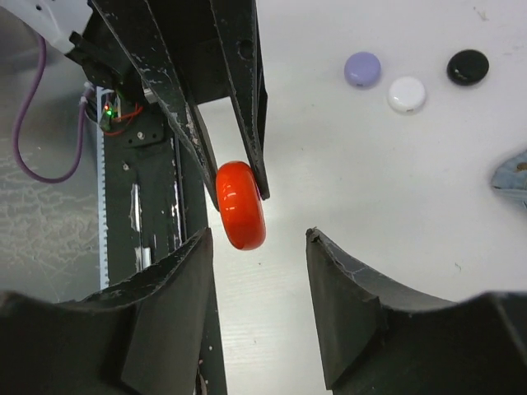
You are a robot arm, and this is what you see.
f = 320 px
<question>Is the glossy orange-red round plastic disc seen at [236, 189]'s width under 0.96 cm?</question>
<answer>No</answer>
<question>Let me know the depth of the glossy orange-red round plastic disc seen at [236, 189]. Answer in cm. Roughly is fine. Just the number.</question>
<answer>16</answer>
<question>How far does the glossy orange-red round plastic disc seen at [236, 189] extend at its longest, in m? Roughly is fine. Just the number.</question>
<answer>0.05</answer>
